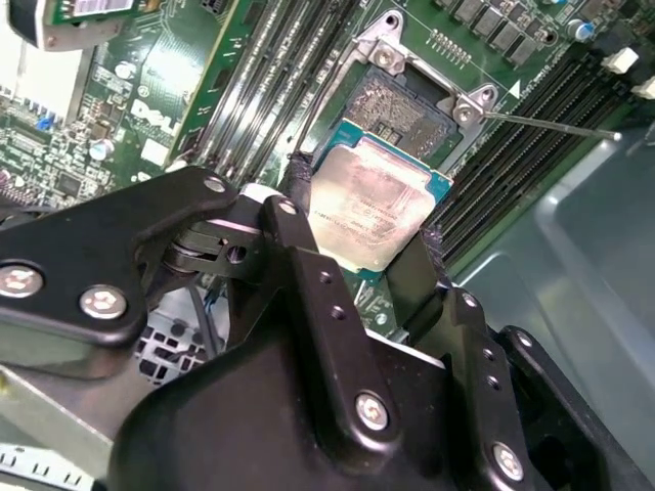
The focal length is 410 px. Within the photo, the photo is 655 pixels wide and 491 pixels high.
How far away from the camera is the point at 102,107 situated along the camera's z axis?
7.80 inches

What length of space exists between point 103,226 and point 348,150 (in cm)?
8.0

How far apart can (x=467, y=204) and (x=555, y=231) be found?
4.5cm

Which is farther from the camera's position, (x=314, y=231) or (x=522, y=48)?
(x=522, y=48)

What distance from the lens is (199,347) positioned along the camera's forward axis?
0.991 ft

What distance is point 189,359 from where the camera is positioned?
29.3 cm

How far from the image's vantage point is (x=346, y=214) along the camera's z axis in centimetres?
14.2

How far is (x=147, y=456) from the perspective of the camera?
49 millimetres

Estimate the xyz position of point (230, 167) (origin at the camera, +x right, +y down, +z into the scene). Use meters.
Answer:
(-0.049, -0.039, 0.210)

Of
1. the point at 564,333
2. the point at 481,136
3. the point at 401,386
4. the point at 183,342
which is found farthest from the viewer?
the point at 183,342

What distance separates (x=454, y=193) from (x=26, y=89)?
215 mm

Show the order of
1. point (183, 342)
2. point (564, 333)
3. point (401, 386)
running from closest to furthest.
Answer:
1. point (401, 386)
2. point (564, 333)
3. point (183, 342)

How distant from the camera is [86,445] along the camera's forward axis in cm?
5.7

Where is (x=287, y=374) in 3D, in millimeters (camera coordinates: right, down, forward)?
(-7, 22, 69)

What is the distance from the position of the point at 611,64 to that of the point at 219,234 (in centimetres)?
17.1

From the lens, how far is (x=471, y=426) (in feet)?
0.233

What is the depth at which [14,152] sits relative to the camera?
215 mm

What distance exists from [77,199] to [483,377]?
9.22 inches

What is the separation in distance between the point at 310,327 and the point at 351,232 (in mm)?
77

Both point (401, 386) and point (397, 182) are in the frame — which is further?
point (397, 182)

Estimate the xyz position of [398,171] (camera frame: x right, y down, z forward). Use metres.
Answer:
(0.024, -0.024, 0.137)

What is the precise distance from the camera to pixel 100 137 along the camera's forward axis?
20.4 cm

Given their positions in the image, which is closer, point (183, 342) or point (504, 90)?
point (504, 90)
